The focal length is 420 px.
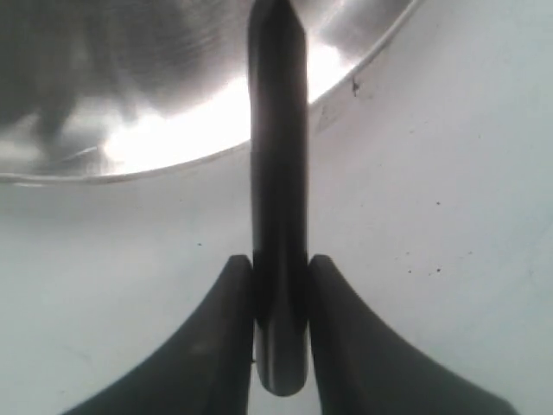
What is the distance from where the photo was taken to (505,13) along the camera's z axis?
0.565 ft

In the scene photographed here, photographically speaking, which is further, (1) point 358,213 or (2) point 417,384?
(1) point 358,213

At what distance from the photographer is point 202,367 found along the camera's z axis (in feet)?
0.230

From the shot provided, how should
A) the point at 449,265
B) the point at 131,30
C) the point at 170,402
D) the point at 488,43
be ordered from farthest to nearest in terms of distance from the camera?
the point at 449,265, the point at 488,43, the point at 131,30, the point at 170,402

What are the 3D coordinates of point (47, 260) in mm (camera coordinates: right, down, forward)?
(-89, 28, 167)

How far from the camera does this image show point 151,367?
72 millimetres

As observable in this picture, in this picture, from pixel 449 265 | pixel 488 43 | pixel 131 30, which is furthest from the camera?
pixel 449 265

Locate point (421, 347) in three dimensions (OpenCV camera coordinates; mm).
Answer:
(81, 89, 240)

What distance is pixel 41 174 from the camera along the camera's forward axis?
5.99 inches

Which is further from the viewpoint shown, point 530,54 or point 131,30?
point 530,54

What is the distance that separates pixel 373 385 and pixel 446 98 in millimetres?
148

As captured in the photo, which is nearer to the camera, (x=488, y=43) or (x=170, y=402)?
(x=170, y=402)

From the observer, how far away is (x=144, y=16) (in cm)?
13.7

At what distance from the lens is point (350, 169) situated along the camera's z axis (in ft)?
0.599

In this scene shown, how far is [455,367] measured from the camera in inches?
9.99

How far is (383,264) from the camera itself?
209mm

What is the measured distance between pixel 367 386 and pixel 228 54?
119 millimetres

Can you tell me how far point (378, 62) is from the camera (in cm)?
16.6

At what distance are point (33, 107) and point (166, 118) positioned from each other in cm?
4.2

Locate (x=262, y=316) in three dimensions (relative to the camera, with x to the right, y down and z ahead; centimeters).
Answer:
(-0.3, 3.3, 10.8)

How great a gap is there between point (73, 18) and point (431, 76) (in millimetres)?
133

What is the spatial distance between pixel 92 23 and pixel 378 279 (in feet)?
0.539

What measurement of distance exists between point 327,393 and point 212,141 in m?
0.099
